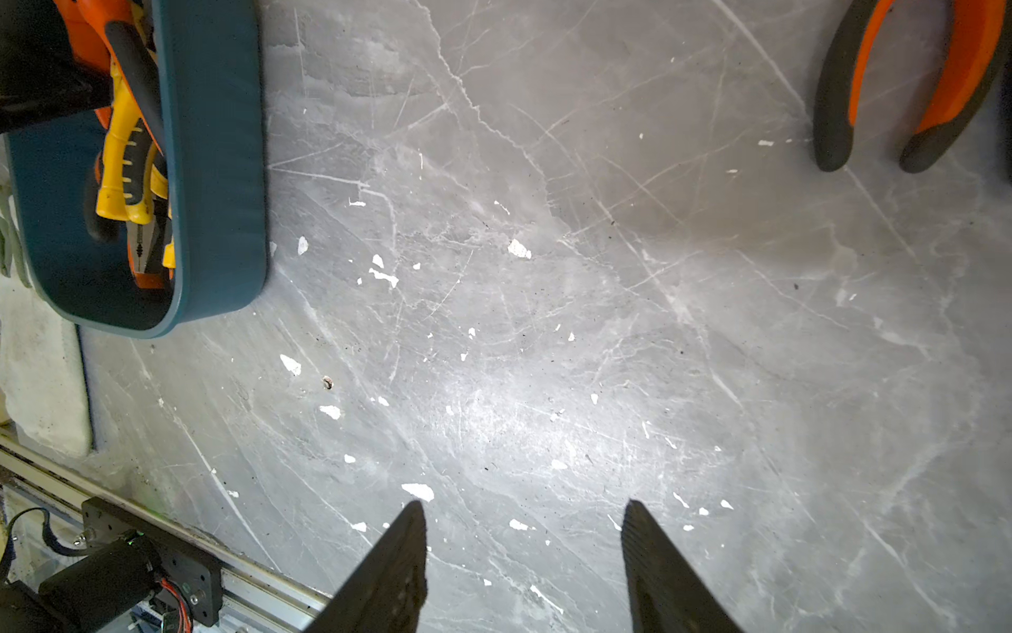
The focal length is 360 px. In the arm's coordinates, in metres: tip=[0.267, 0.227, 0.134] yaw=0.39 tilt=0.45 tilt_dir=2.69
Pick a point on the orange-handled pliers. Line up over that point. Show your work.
Orange-handled pliers: pixel (838, 97)
Where the gripper would land: (583, 380)
Offset right in the picture ~ 0.105 m
Offset up in the picture ~ 0.131 m
Picture right, in the arm's axes = (cos(yaw), sin(yaw)) = (cos(0.39), sin(0.39)) = (0.925, 0.380)
Picture up, in the arm's axes = (-sin(yaw), cos(yaw)) = (-0.380, 0.925)
Move = offset right * picture right + offset up * picture up = 0.105 * (0.925, 0.380) + 0.131 * (-0.380, 0.925) = (0.047, 0.161) m
Goal = tip + move = (0.267, 0.227) + (0.047, 0.161) = (0.314, 0.388) m
Distance to move = sqrt(0.047**2 + 0.161**2) = 0.168 m
Lined up before moving (within 0.02 m)? 0.168 >= 0.02, so no
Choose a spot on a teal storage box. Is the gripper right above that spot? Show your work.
Teal storage box: pixel (205, 34)
Where the gripper would land: (583, 380)
Offset right in the picture ~ -0.218 m
Offset up in the picture ~ 0.187 m
Picture right, in the arm's axes = (cos(yaw), sin(yaw)) = (cos(0.39), sin(0.39)) = (0.925, 0.380)
Picture up, in the arm's axes = (-sin(yaw), cos(yaw)) = (-0.380, 0.925)
Move = offset right * picture right + offset up * picture up = -0.218 * (0.925, 0.380) + 0.187 * (-0.380, 0.925) = (-0.273, 0.090) m
Goal = tip + move = (0.267, 0.227) + (-0.273, 0.090) = (-0.006, 0.317) m
Distance to move = sqrt((-0.273)**2 + 0.090**2) = 0.287 m
Lined up (within 0.02 m)? 0.287 >= 0.02, so no
